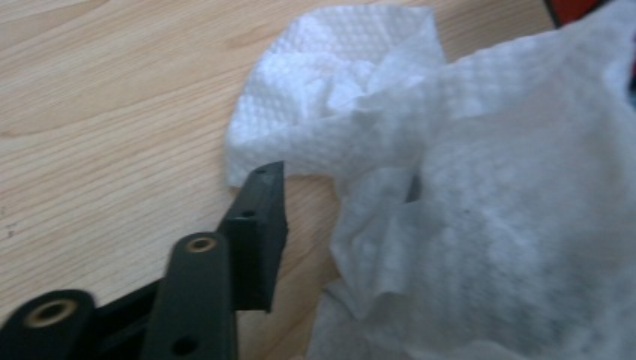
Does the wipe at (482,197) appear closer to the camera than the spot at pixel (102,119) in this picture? Yep.
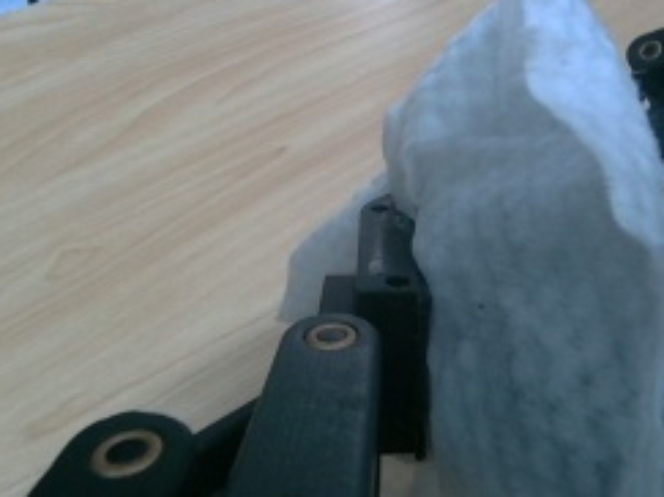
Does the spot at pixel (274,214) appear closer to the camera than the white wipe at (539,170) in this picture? Nope.
